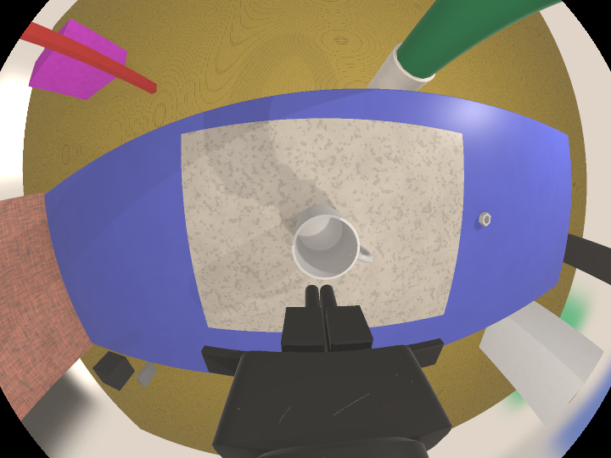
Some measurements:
> The nut at <486, 219> and pixel <194, 76>: how much farther off is the second one? Use a full sentence.
Pixel <194, 76> is more remote from the camera than the nut at <486, 219> by 70.2 centimetres.
> Let me know the depth of the mug at <326, 243>. Use a full sentence.
The mug at <326, 243> sits 35.1 centimetres from the camera.
> Of pixel <274, 169> and pixel <71, 170>, which one is farther from the camera? Use a full sentence.
Depth comparison of pixel <71, 170> and pixel <274, 169>: the farther is pixel <71, 170>.
> Work out how far pixel <265, 20> is from the camera's viewpoint. Use a full sentence.
The distance from the camera to pixel <265, 20> is 95.4 centimetres.
> Work out how far pixel <525, 327> is from the camera's viewpoint. Use a full sentence.
Looking through the camera, pixel <525, 327> is about 97.3 centimetres away.
> Distance of pixel <399, 257> from the lens? Use a full sentence.
Seen from the camera, pixel <399, 257> lies at a depth of 36.1 centimetres.
